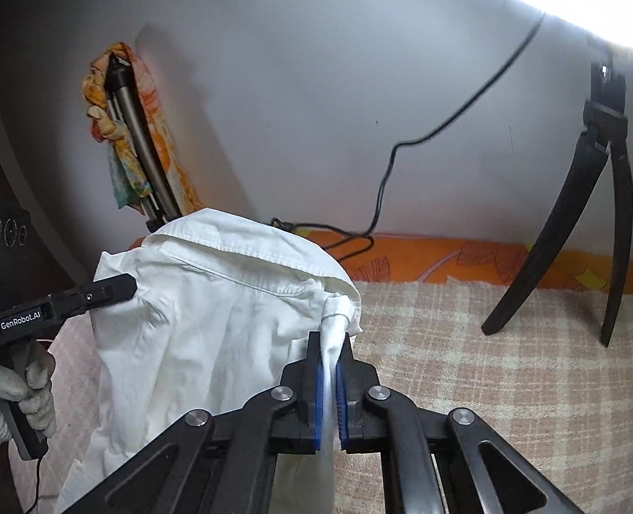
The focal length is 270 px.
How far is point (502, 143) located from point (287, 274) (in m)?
0.219

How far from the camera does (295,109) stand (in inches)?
9.83

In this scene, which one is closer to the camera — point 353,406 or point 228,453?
point 228,453

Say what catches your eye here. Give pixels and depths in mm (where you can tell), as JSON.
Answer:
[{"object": "shirt", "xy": [214, 315], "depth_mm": 156}, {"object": "blanket", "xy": [499, 359], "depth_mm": 163}, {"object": "small black tripod", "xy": [567, 206]}]

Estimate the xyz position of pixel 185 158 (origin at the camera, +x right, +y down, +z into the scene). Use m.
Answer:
(-0.184, -0.140, 0.340)

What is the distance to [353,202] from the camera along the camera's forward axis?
303 millimetres

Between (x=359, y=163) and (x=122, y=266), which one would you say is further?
(x=359, y=163)

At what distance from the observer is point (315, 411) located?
2.78 inches

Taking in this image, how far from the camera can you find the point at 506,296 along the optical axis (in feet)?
0.544

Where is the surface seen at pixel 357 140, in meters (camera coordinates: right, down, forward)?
(0.039, -0.114, 0.251)

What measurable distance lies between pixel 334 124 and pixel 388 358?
21.7 cm

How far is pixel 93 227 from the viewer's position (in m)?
0.679

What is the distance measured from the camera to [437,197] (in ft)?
0.845

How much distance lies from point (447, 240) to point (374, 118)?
150 millimetres

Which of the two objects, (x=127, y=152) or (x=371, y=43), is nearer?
(x=371, y=43)

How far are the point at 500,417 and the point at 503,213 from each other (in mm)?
196

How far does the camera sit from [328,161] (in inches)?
11.00

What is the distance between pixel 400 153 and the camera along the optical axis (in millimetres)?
243
